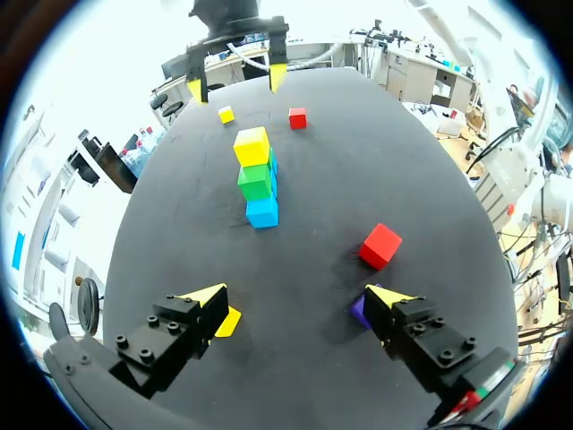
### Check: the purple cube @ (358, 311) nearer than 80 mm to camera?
No

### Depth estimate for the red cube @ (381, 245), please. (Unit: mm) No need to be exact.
163 mm

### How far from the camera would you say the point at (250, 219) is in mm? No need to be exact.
206 mm

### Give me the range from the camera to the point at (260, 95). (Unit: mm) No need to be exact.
460 mm

